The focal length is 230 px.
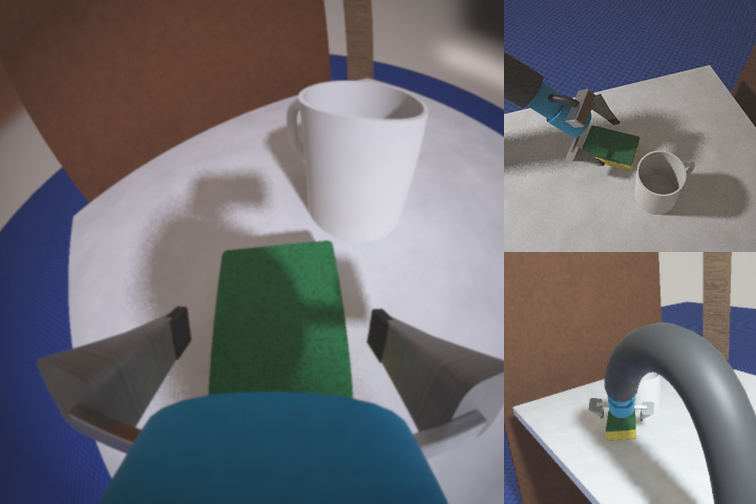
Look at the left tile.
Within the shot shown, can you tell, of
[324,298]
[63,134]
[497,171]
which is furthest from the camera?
[63,134]

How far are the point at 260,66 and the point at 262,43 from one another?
64 mm

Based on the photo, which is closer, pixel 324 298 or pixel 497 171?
pixel 324 298

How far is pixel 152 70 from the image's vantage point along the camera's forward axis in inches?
13.96

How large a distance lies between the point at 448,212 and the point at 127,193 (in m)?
0.405

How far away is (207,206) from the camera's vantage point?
0.243 m

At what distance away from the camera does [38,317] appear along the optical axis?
1.109 metres

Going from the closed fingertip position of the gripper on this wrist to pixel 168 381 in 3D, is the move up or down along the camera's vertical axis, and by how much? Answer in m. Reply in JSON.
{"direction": "down", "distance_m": 0.054}

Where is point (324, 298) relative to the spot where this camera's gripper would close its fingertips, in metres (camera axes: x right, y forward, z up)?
(0.027, 0.010, 0.013)

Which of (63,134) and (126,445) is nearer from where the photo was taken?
(126,445)

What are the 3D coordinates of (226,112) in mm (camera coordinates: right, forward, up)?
(-70, 508, 342)

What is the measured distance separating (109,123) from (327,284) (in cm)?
51.7

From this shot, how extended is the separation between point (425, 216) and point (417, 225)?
0.70 inches

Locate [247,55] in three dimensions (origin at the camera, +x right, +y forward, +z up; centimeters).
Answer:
(-2.3, 42.0, 46.5)

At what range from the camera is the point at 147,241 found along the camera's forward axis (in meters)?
0.235

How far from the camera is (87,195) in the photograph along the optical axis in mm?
451

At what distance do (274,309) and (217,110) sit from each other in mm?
531

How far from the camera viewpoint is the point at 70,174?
397 millimetres

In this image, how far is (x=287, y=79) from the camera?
1.676 feet

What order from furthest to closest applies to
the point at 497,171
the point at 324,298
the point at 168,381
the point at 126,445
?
the point at 497,171
the point at 168,381
the point at 324,298
the point at 126,445

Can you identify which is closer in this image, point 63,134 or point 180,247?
point 180,247

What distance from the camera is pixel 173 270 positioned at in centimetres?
20.3

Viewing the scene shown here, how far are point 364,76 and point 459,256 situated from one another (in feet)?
8.047

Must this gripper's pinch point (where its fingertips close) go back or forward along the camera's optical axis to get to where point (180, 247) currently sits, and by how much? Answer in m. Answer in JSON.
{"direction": "forward", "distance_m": 0.103}

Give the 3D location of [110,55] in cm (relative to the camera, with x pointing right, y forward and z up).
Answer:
(-28.7, 28.6, 37.5)

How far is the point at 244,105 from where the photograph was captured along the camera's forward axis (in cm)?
51.6

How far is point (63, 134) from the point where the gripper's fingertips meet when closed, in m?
0.541
